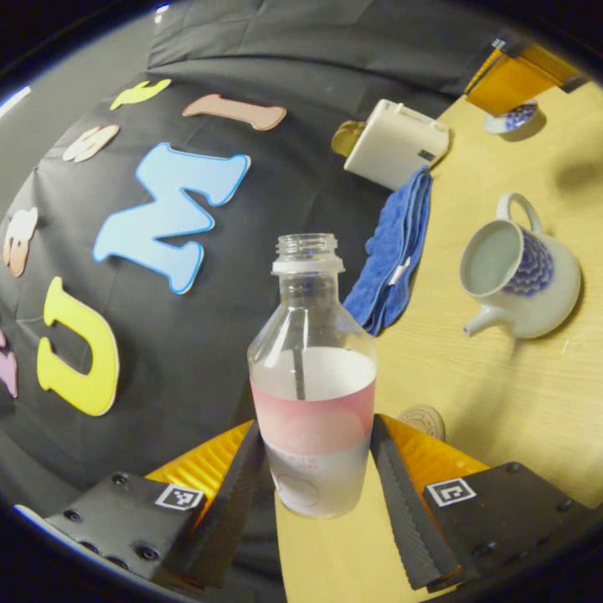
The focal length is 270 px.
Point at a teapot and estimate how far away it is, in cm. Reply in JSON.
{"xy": [520, 280], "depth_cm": 11.9}
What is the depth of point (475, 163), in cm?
30.5
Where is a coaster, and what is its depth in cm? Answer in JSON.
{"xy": [424, 419], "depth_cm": 22.6}
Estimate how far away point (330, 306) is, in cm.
10.4
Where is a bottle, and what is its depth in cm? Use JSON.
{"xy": [312, 377], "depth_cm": 9.5}
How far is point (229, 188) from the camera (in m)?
0.506
